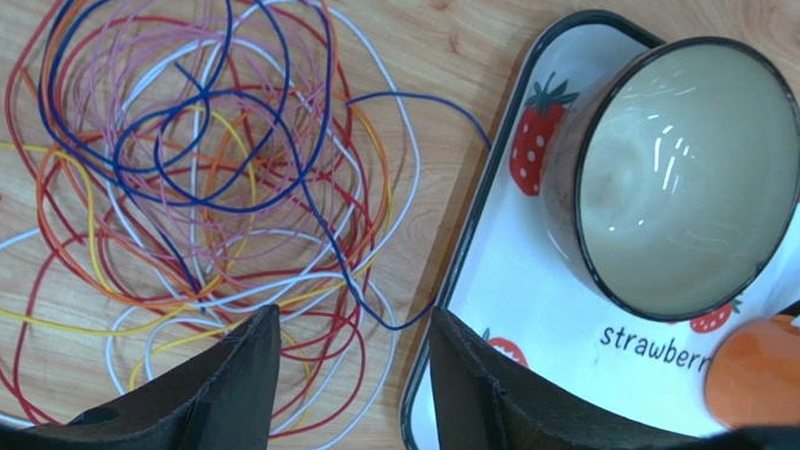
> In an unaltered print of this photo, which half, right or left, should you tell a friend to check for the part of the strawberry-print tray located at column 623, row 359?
right
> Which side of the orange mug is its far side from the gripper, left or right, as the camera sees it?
right
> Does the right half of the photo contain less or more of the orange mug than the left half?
more
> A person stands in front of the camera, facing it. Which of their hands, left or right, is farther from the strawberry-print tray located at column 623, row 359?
right
